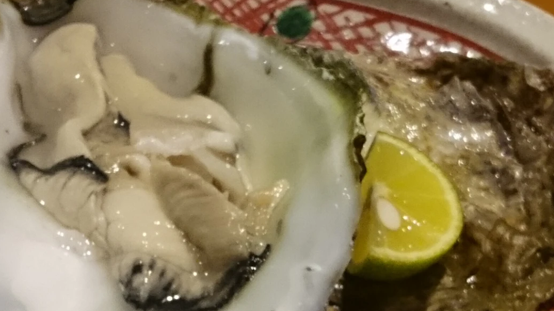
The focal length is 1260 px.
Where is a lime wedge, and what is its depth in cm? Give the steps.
Position in the image: (403, 212)
Endpoints: (396, 278), (410, 146)
Apparent size = √((410 − 396)² + (278 − 146)²) = 133 px
Real size ≈ 2.8 cm
Depth = focal length × real size ÷ apparent size = 1260 × 2.8 ÷ 133 = 26.5 cm
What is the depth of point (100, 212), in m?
0.251
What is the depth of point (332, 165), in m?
0.247
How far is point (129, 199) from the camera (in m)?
0.252
